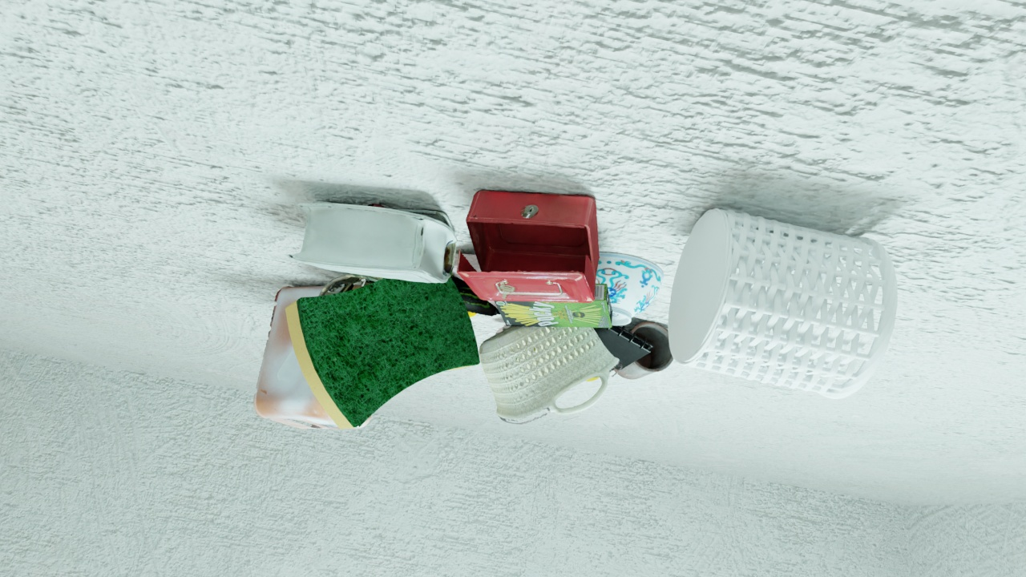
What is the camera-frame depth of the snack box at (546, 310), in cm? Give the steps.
Edge pixels: (498, 312), (610, 306)
True span across the view ≈ 15.0 cm
Span in the image = √((610 - 498)² + (312 - 306)²) = 112 px
Focal length ≈ 740 px
Distance = focal length · true span / span in the image = 740 · 15.0 / 112 = 99.1 cm
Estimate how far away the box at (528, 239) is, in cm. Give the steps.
Edge pixels: (459, 260), (598, 260)
True span across the view ≈ 17.2 cm
Span in the image = 598 - 459 = 139 px
Distance = focal length · true span / span in the image = 740 · 17.2 / 139 = 91.6 cm
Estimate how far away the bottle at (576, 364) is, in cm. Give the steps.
Edge pixels: (550, 366), (612, 368)
True span across the view ≈ 12.7 cm
Span in the image = √((612 - 550)² + (368 - 366)²) = 62 px
Distance = focal length · true span / span in the image = 740 · 12.7 / 62 = 151.6 cm
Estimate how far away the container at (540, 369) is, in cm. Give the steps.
Edge pixels: (480, 362), (618, 362)
True span across the view ≈ 21.1 cm
Span in the image = 618 - 480 = 138 px
Distance = focal length · true span / span in the image = 740 · 21.1 / 138 = 113.1 cm
